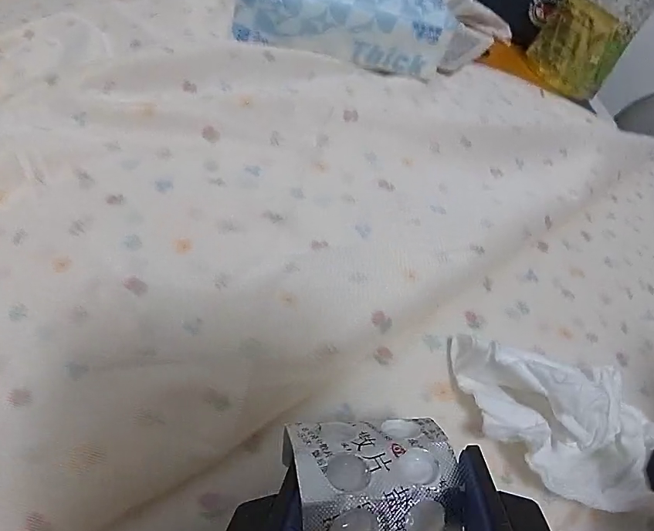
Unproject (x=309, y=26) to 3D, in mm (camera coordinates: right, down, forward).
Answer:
(-15, -149, 269)

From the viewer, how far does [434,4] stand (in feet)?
0.890

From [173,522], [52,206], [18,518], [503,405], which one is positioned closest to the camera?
[18,518]

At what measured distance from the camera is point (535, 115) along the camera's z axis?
314mm

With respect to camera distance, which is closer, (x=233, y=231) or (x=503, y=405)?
(x=503, y=405)

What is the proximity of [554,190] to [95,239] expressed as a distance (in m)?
0.235

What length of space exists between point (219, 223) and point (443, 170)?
0.393 ft

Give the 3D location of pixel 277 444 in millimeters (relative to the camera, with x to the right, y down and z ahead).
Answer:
(-16, 53, 136)

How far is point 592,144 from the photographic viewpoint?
0.976 ft

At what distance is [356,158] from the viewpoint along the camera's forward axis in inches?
9.16

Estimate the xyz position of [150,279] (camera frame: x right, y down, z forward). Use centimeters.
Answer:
(-6.3, 0.3, 16.2)

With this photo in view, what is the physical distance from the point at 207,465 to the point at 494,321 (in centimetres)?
13.0

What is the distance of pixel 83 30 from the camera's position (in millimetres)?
250

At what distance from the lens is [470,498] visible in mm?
94

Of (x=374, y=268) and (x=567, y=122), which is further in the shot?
(x=567, y=122)

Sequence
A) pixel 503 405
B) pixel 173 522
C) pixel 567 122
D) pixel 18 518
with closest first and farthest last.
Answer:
pixel 18 518, pixel 173 522, pixel 503 405, pixel 567 122

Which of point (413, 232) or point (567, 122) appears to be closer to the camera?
point (413, 232)

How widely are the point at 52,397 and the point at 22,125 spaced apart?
128 mm

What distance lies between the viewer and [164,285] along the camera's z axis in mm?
161

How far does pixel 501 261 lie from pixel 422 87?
5.59 inches

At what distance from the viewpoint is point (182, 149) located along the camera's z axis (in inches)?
8.13

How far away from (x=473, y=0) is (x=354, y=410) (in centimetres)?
45.2

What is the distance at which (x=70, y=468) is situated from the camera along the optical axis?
0.106 metres
